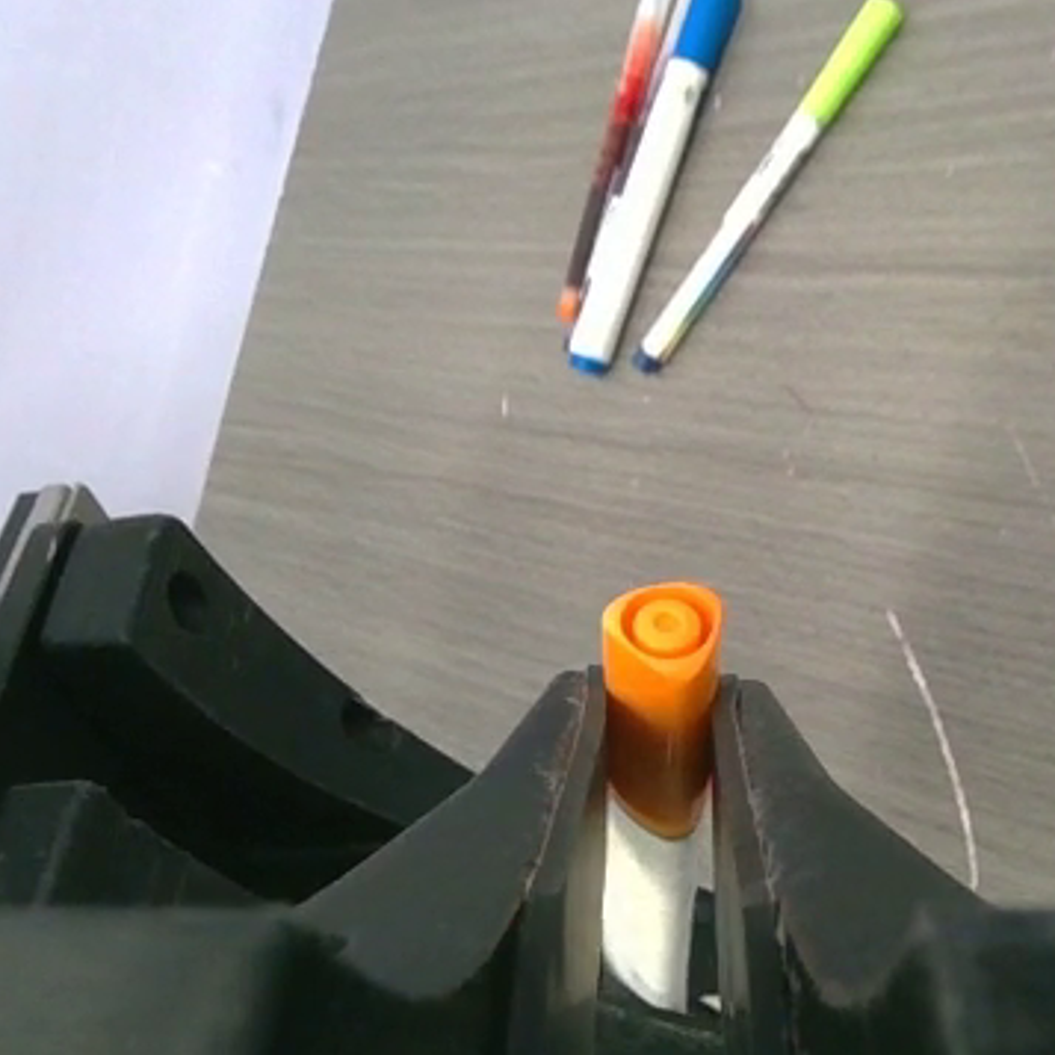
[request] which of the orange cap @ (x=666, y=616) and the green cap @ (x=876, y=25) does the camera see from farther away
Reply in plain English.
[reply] The green cap.
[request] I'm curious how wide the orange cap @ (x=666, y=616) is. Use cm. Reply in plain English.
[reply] The orange cap @ (x=666, y=616): about 1.1 centimetres.
